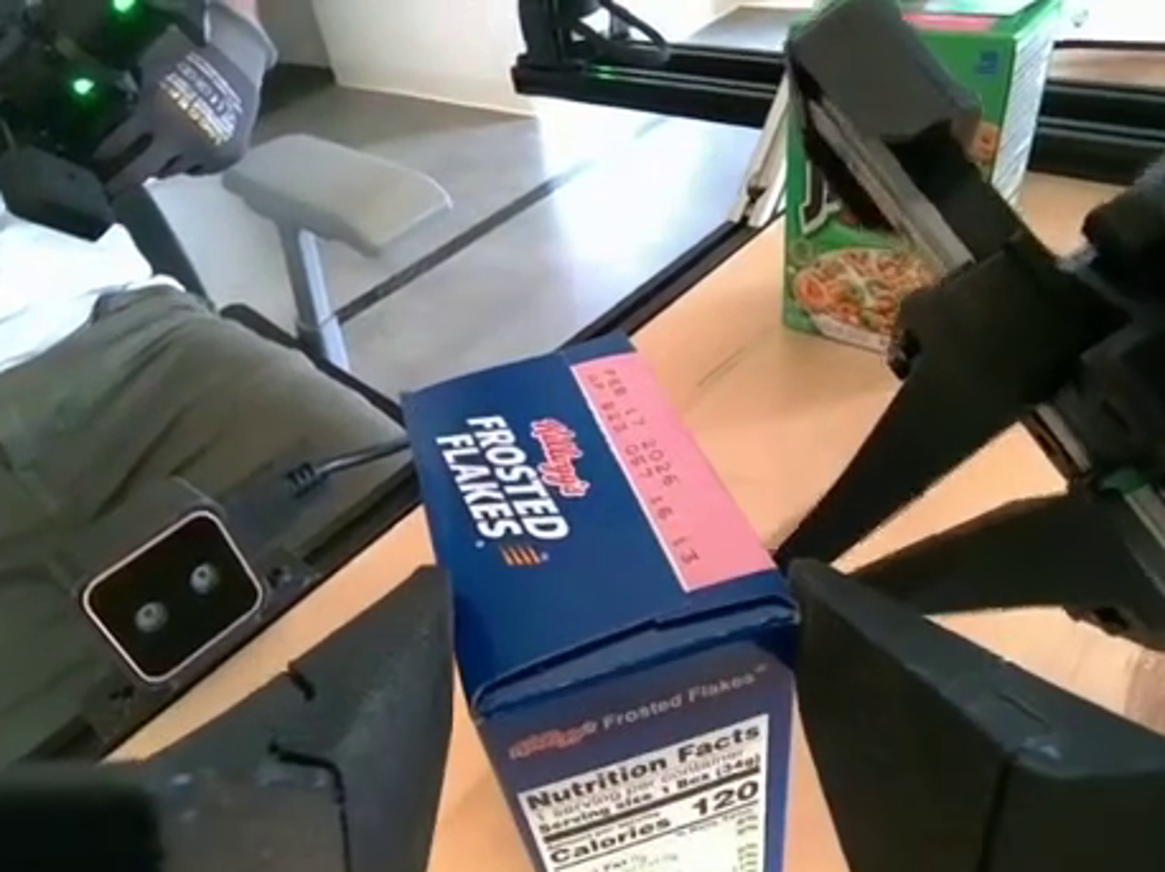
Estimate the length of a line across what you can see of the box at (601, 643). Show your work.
Physical size ≈ 3.9 cm
Edge pixels: (462, 673), (788, 605)
Apparent size = sqrt((788 - 462)^2 + (673 - 605)^2) = 333 px
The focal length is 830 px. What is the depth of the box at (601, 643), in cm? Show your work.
Distance from the camera = focal length * physical size / apparent size = 830 * 3.9 / 333 = 9.7 cm
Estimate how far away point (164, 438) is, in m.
0.638
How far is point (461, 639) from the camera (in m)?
0.099
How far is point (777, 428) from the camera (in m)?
0.305
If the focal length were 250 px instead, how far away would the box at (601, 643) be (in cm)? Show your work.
Distance from the camera = focal length * physical size / apparent size = 250 * 3.9 / 333 = 2.9 cm
